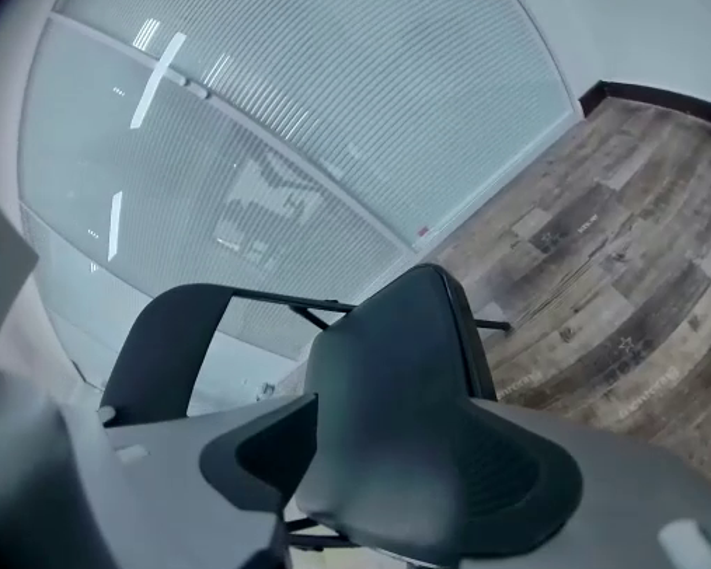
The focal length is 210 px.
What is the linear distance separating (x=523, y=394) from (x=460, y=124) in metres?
0.974

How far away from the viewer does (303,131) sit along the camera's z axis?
688mm

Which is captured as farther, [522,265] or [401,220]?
[401,220]

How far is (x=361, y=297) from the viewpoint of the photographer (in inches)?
46.98

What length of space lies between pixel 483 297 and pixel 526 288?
0.153m

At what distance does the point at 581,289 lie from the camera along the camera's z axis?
1.283ft

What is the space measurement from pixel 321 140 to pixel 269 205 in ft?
1.084

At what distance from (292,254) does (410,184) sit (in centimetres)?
61.3

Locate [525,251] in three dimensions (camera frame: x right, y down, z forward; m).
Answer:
(0.580, -0.124, 0.589)

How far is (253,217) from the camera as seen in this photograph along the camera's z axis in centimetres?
88.0

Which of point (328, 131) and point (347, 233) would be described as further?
point (347, 233)

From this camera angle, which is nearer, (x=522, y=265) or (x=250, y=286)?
(x=522, y=265)

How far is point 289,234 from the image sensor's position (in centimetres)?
93.8

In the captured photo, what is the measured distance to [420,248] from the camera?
0.996 m

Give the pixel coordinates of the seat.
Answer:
[412,418]

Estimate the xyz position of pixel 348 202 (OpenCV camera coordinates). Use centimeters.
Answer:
(-3.4, -33.9, 85.7)

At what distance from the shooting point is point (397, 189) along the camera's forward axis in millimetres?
835

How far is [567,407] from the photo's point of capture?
11.93 inches
